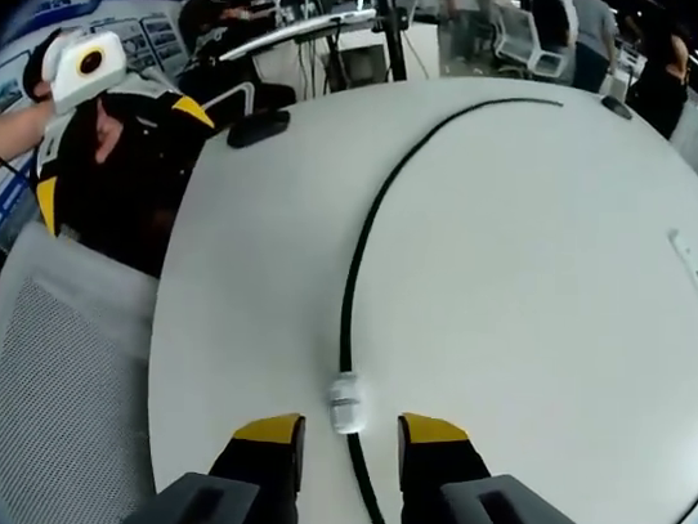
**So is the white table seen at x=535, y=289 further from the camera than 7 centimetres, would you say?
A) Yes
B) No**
A) Yes

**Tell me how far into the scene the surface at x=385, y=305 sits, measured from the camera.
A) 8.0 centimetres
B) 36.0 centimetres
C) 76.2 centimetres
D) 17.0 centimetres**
D) 17.0 centimetres

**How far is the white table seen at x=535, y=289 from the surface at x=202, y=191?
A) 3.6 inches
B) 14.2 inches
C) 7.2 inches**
B) 14.2 inches

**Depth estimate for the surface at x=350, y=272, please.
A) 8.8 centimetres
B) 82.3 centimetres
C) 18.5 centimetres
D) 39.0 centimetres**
C) 18.5 centimetres

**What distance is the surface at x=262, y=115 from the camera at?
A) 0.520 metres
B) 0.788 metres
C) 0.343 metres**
C) 0.343 metres

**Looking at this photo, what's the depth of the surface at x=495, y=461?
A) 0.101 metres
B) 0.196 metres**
A) 0.101 metres

